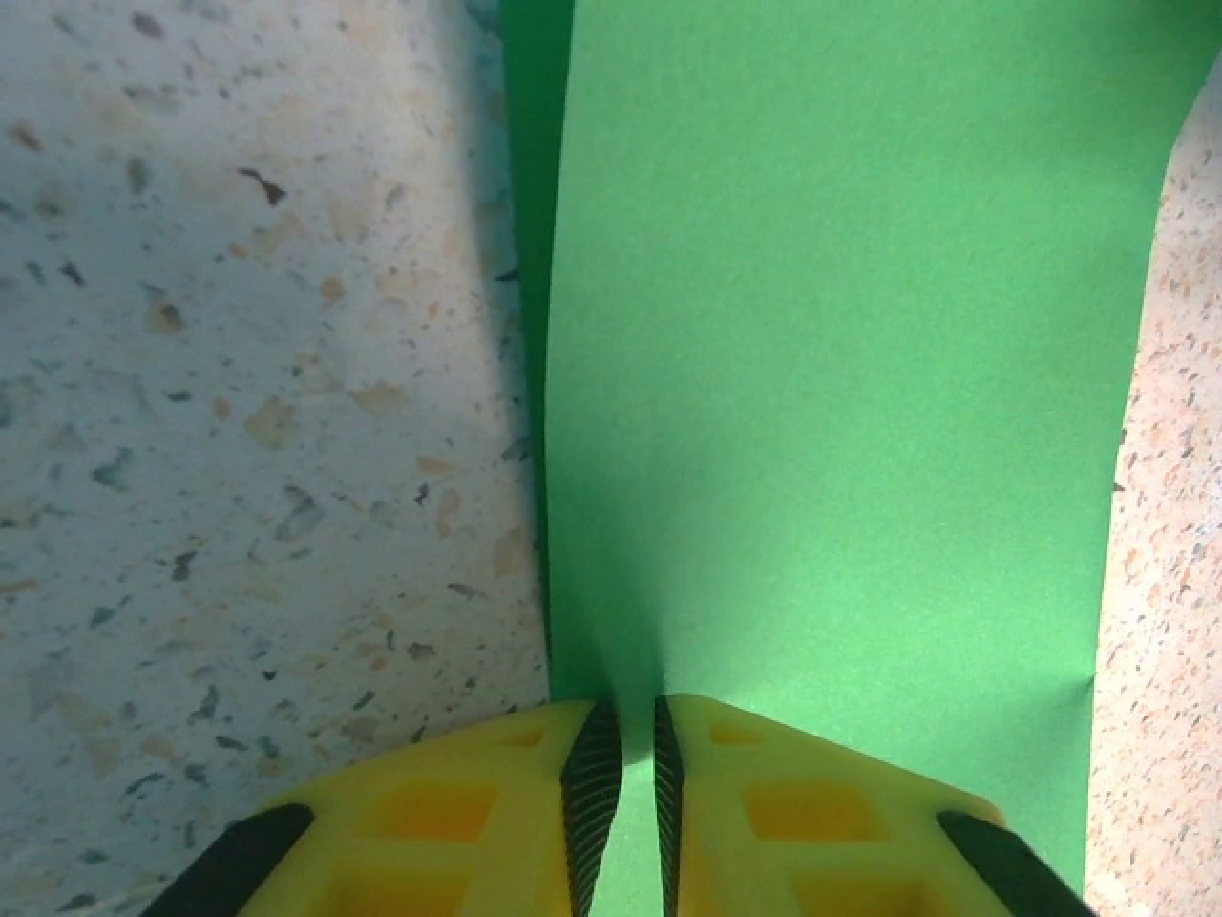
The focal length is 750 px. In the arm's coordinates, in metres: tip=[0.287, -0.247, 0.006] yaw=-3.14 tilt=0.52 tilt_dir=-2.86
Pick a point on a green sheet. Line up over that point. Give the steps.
Green sheet: pixel (854, 224)
Going straight down, the gripper lands at: (621, 730)
Error right in the picture ≈ 0.027 m
Error up in the picture ≈ 0.061 m
Picture right, in the arm's axes = (cos(yaw), sin(yaw)) = (cos(-3.14), sin(-3.14)) = (-1.000, -0.002)
Picture up, in the arm's axes = (-sin(yaw), cos(yaw)) = (0.002, -1.000)
Move = error right × picture right + error up × picture up = 0.027 × (-1.000, -0.002) + 0.061 × (0.002, -1.000) = (-0.027, -0.061) m
Target = tip + move = (0.287, -0.247) + (-0.027, -0.061) = (0.260, -0.308) m
Length of the move = √((-0.027)² + (-0.061)²) = 0.067 m
Already lined up (within 0.02 m)? 0.067 ≥ 0.02, so no
